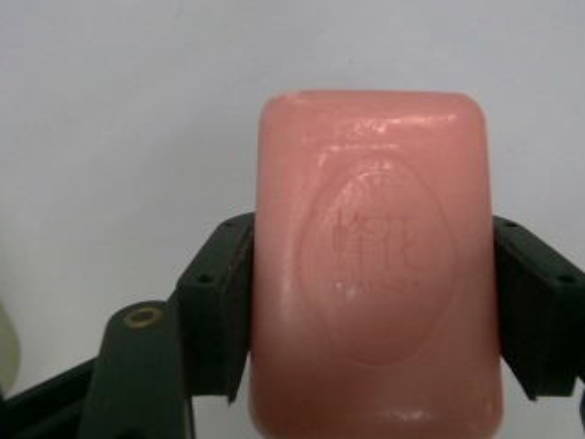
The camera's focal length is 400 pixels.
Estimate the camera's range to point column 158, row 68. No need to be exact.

176 mm

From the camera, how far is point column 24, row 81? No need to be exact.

177 mm

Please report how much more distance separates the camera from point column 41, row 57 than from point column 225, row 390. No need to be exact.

105 mm

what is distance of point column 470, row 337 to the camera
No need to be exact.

77 mm

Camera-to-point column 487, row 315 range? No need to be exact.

78 mm

